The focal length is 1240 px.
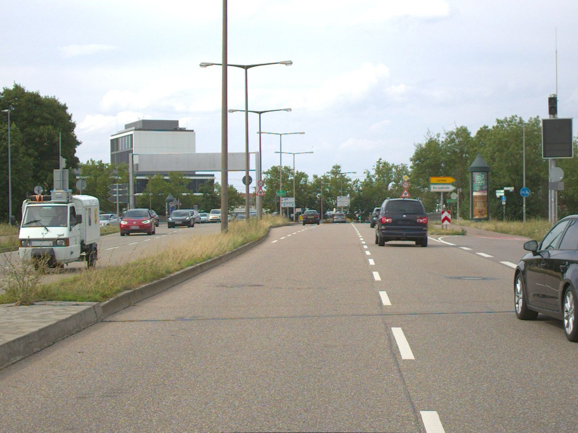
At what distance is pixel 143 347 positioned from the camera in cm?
1264

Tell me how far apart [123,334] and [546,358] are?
4711 millimetres

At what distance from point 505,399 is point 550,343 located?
13.0 ft

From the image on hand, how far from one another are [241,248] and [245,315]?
57.3 feet

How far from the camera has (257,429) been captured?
8294 mm

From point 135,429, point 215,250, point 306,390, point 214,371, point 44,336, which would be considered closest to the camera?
point 135,429

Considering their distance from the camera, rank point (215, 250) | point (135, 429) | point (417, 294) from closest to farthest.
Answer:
point (135, 429), point (417, 294), point (215, 250)

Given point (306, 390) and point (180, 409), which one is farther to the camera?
point (306, 390)

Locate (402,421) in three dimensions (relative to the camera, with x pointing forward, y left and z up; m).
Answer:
(8.63, -0.79, -1.43)

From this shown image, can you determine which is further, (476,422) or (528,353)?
(528,353)

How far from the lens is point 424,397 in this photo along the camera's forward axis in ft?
31.7

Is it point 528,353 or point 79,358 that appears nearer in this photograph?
point 79,358

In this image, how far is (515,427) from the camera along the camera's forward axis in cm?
837

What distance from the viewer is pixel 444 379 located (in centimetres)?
1076

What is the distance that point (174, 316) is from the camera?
15.9 m

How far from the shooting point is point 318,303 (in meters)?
18.5

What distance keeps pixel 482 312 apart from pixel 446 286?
5120 millimetres

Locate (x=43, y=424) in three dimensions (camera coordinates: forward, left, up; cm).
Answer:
(845, 167, -141)

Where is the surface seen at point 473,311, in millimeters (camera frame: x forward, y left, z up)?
(17433, -2599, -1339)

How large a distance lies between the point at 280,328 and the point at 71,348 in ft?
10.1

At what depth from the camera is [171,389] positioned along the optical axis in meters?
10.1

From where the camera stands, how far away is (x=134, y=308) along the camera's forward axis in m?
17.0

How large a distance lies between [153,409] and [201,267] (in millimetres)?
15518
